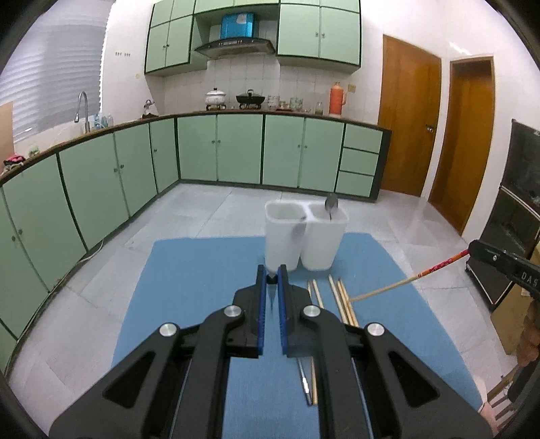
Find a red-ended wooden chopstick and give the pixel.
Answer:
[405,281]

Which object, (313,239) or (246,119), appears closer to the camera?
(313,239)

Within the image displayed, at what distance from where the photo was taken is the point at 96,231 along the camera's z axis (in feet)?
3.430

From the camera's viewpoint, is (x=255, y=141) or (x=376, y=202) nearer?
(x=255, y=141)

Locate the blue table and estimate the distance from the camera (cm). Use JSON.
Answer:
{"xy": [203, 270], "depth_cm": 39.4}

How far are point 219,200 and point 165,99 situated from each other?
178.5cm

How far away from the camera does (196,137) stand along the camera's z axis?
6.225 ft

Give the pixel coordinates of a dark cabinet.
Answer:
[513,216]

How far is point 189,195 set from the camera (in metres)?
1.905

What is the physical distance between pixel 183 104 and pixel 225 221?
184.5cm

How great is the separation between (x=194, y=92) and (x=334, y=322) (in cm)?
282.4

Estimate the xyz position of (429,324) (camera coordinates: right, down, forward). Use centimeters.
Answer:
(30.4, 19.9, 27.6)

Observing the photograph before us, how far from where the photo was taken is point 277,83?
1.984m

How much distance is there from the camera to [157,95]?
2.016 m

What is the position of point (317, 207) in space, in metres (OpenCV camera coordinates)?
(0.091, -0.027, 0.400)

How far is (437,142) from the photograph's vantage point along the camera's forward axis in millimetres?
1905

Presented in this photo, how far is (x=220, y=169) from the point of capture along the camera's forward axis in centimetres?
204.9

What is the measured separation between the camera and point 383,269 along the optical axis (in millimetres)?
418

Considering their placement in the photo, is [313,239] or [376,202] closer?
[313,239]

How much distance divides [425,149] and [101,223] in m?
3.477

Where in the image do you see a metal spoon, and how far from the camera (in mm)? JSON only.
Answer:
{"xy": [331, 205], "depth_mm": 397}
